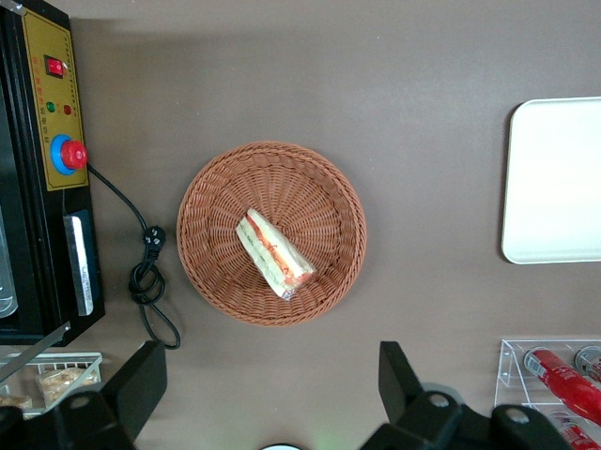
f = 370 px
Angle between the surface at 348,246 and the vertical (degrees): 30 deg
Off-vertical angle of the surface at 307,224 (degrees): 88 deg
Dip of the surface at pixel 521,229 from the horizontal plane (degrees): 0 deg
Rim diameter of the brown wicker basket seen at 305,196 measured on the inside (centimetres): 27 cm
